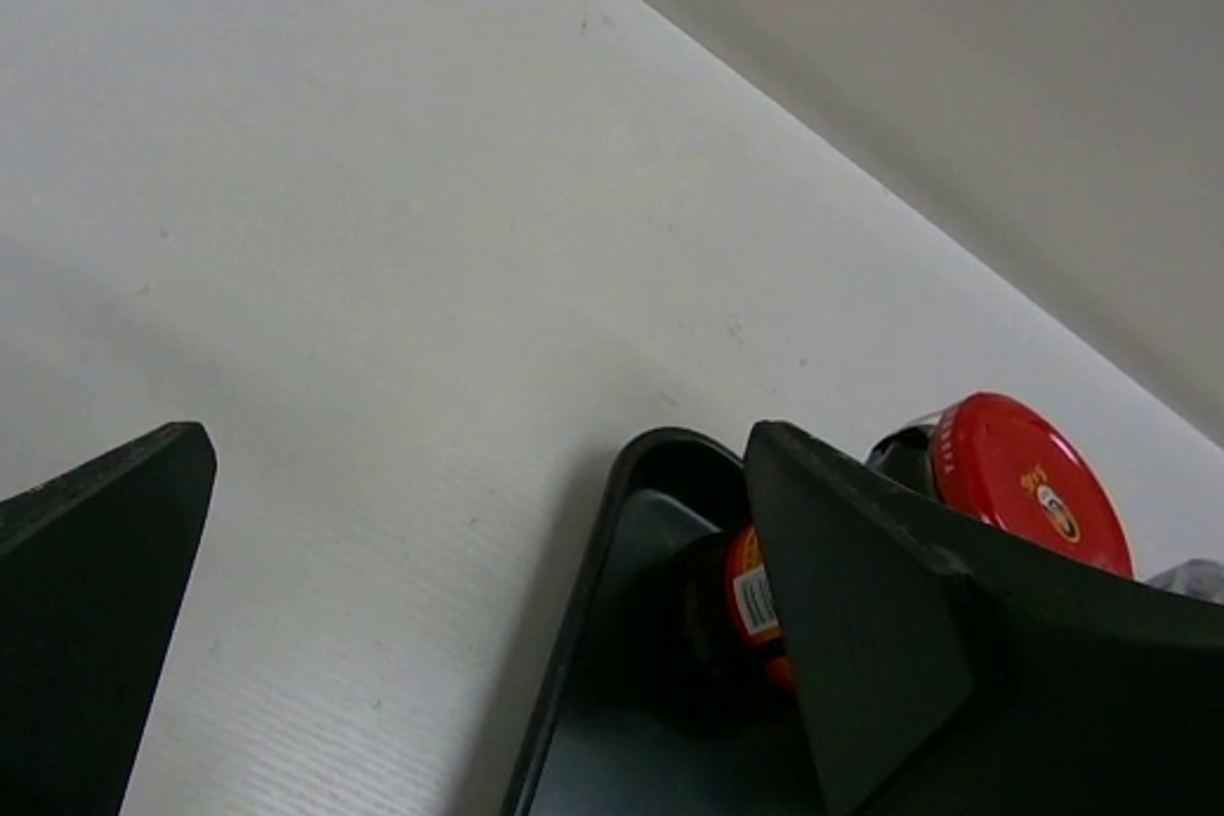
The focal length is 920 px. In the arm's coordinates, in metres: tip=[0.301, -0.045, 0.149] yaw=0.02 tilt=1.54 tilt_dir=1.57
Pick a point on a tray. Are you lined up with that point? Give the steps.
Tray: pixel (619, 793)
Going straight down, the gripper lands at: (221, 671)
Offset right in the image ≈ 0.128 m
Offset up in the image ≈ -0.018 m
Image right, in the arm's axes = (cos(yaw), sin(yaw)) = (cos(0.02), sin(0.02)) = (1.000, 0.020)
Image up, in the arm's axes = (-sin(yaw), cos(yaw)) = (-0.020, 1.000)
Move = offset right × image right + offset up × image up = 0.128 × (1.000, 0.020) + (-0.018) × (-0.020, 1.000) = (0.128, -0.015) m
New position = tip + move = (0.301, -0.045) + (0.128, -0.015) = (0.429, -0.060) m
Length of the move = √(0.128² + (-0.015)²) = 0.129 m
Lined up (within 0.02 m)? 0.129 ≥ 0.02, so no
